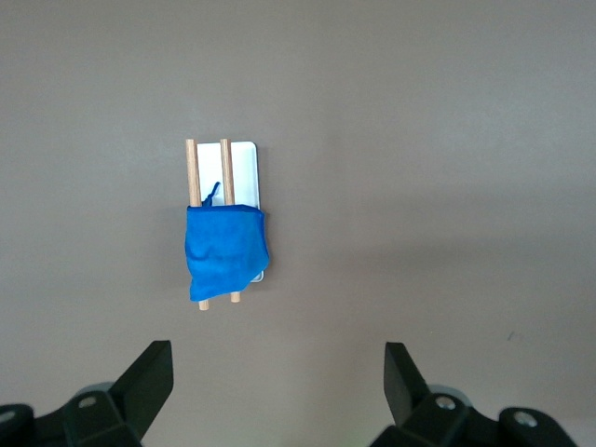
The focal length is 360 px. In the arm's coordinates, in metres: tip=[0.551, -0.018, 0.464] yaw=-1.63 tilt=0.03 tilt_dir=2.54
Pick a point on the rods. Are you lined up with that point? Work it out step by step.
Rods: at (191, 168)
Spot straight below the gripper: (299, 233)
Gap right in the picture ≈ -0.141 m
Gap up in the picture ≈ 0.109 m
Picture right, in the arm's axes = (cos(yaw), sin(yaw)) = (cos(-1.63), sin(-1.63)) = (-0.059, -0.998)
Picture up, in the arm's axes = (-sin(yaw), cos(yaw)) = (0.998, -0.059)
Move = gap right × picture right + gap up × picture up = -0.141 × (-0.059, -0.998) + 0.109 × (0.998, -0.059) = (0.117, 0.134) m
Goal = tip + move = (0.551, -0.018) + (0.117, 0.134) = (0.668, 0.116) m
Distance to move = √(0.117² + 0.134²) = 0.178 m
Lined up (within 0.02 m)? 0.178 ≥ 0.02, so no
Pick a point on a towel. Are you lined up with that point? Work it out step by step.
Towel: at (224, 250)
Spot straight below the gripper: (299, 233)
Gap right in the picture ≈ -0.104 m
Gap up in the picture ≈ -0.006 m
Picture right, in the arm's axes = (cos(yaw), sin(yaw)) = (cos(-1.63), sin(-1.63)) = (-0.059, -0.998)
Picture up, in the arm's axes = (-sin(yaw), cos(yaw)) = (0.998, -0.059)
Move = gap right × picture right + gap up × picture up = -0.104 × (-0.059, -0.998) + (-0.006) × (0.998, -0.059) = (0.000, 0.104) m
Goal = tip + move = (0.551, -0.018) + (0.000, 0.104) = (0.551, 0.086) m
Distance to move = √(0.000² + 0.104²) = 0.104 m
Lined up (within 0.02 m)? 0.104 ≥ 0.02, so no
